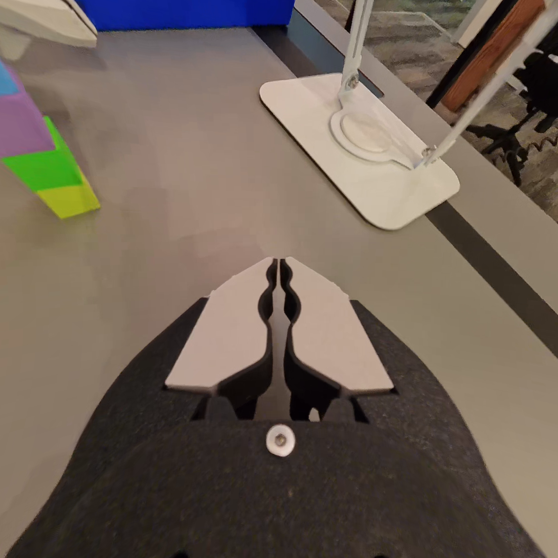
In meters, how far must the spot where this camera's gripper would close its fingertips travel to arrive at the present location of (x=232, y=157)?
0.136

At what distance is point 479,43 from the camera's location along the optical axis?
1.207m

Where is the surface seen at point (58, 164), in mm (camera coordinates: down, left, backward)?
(-64, 123, -131)

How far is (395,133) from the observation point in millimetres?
283

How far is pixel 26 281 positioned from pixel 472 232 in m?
0.381

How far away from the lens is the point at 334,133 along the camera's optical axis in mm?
255

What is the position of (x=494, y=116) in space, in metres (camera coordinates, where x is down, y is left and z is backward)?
(-1.500, -1.982, -2.156)

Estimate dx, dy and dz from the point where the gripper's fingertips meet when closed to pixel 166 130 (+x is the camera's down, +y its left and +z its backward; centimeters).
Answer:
(-12.5, 10.3, -7.1)

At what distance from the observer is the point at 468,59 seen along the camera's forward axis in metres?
1.263

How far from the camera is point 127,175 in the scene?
0.185 m

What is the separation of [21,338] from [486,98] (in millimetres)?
352

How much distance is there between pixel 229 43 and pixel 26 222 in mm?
316

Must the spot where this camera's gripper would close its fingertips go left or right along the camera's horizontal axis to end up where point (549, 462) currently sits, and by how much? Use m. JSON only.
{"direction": "right", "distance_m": 0.194}

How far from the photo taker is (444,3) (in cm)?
331.3

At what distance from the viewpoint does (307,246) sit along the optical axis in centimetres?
19.8

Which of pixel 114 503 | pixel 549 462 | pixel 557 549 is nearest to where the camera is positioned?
pixel 114 503

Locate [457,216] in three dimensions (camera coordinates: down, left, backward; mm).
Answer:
(-69, -197, -259)

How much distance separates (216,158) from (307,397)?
0.214 metres

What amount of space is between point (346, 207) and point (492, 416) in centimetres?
20.1

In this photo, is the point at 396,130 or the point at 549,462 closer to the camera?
the point at 549,462

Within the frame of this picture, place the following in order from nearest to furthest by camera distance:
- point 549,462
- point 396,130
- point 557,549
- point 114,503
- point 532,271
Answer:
point 114,503, point 557,549, point 549,462, point 532,271, point 396,130

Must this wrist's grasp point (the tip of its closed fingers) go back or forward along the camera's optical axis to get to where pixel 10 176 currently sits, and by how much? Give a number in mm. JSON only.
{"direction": "forward", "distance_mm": 20}

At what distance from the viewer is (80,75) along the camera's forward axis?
0.710 ft

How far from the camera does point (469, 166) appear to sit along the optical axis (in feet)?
1.013

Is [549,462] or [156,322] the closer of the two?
[156,322]

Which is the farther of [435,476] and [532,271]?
[532,271]

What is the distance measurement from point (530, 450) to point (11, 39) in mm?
462
